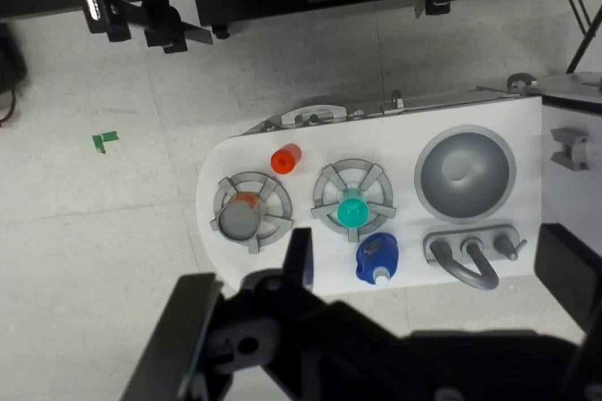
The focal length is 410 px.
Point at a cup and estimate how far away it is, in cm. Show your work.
Location: (353, 212)
Opposite edges: (353, 188), (353, 228)
Apparent span = 228 − 188 = 40 px
Real span ≈ 6.6 cm
Distance = focal length × real span / apparent span = 410 × 6.6 / 40 = 67.7 cm
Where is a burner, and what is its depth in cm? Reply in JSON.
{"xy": [373, 176], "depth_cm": 65.9}
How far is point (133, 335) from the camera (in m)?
1.320
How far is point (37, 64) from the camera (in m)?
1.088
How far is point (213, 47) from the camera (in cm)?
106.3
